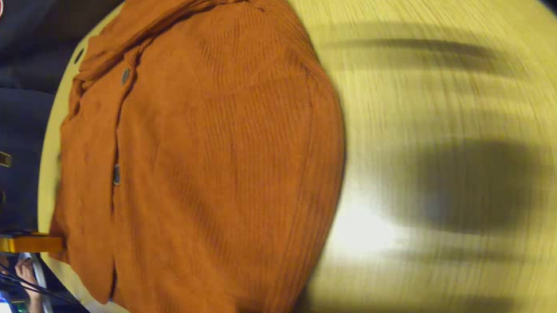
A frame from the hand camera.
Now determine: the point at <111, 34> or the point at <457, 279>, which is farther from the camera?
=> It would be the point at <111, 34>.
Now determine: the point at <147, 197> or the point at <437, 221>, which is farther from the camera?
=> It would be the point at <147, 197>.
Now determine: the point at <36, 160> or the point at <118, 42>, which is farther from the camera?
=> It would be the point at <36, 160>.
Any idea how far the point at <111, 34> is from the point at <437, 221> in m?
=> They're about 0.493 m apart.
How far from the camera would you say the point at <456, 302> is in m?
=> About 0.087 m from the camera.
